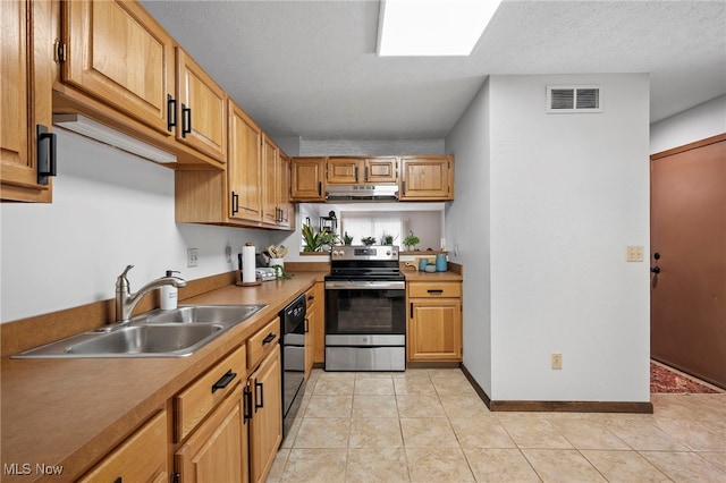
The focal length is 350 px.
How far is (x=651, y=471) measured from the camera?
74.6 inches

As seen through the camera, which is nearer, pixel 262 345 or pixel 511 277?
pixel 262 345

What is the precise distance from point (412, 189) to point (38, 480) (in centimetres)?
350

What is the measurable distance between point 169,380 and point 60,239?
852mm

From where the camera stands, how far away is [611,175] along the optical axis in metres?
2.57

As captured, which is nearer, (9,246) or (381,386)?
(9,246)

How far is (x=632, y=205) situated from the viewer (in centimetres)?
256

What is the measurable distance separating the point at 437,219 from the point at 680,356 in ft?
8.68

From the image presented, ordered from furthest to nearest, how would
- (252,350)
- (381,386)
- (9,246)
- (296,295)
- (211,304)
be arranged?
1. (381,386)
2. (296,295)
3. (211,304)
4. (252,350)
5. (9,246)

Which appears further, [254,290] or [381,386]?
[381,386]

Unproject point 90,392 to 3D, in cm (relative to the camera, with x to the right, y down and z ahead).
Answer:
(-66, 37, 85)

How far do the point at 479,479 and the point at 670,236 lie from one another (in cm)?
311

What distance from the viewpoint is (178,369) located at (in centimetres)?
99

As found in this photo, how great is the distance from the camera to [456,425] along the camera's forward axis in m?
2.37

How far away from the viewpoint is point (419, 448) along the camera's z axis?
2.11 m

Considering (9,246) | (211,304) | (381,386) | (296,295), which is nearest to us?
(9,246)

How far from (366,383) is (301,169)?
89.0 inches

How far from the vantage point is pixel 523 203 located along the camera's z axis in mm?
2596

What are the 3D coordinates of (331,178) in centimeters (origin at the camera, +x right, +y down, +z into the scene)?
(-34, -68, 379)

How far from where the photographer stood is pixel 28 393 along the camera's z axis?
848mm

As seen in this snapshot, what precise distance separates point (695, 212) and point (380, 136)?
304 centimetres

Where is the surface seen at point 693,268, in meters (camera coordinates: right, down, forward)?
(2.99, 0.24, 3.19)

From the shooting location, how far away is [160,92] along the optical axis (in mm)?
1430
